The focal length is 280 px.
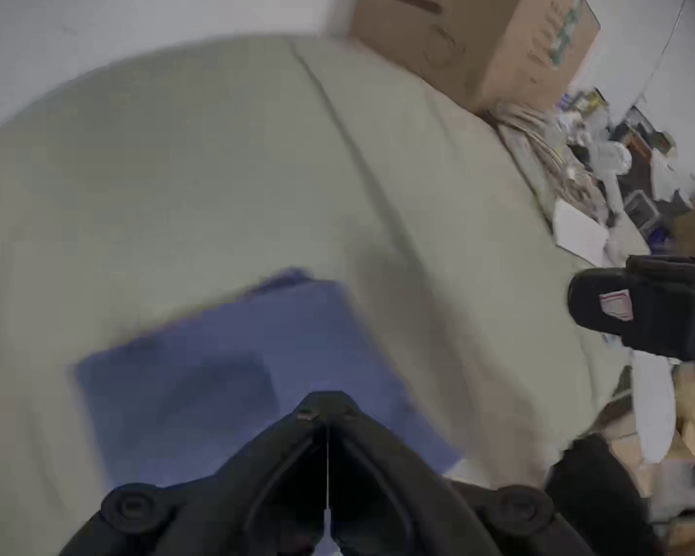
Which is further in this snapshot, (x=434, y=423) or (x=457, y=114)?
(x=457, y=114)

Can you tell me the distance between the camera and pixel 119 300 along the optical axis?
184 millimetres

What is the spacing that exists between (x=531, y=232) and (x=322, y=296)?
0.340 m

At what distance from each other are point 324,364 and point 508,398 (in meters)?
0.179

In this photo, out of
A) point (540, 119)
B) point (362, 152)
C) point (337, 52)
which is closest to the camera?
point (362, 152)

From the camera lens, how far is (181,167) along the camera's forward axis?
269 mm

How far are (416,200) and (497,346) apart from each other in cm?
19.1

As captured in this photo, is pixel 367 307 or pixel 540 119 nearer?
pixel 367 307

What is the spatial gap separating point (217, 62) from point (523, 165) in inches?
27.28

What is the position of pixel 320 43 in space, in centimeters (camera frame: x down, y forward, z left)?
(-70.3, 63.2, 6.8)

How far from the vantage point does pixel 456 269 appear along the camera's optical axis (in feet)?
0.924

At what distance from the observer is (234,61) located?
46.1 cm

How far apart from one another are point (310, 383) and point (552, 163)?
2.064 feet

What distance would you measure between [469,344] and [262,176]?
0.912 feet

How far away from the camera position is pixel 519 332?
261 millimetres

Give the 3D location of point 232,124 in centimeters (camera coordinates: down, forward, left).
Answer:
(-21.9, 32.9, 16.0)

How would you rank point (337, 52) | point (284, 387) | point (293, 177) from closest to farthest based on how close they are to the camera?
point (284, 387)
point (293, 177)
point (337, 52)

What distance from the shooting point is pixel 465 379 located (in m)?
0.222

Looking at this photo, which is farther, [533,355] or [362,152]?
[362,152]

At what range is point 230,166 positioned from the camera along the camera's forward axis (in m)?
0.285

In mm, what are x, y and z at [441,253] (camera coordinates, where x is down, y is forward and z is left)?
(-26, 288, -101)

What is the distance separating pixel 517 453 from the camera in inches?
7.65

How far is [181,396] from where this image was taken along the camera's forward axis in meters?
0.157
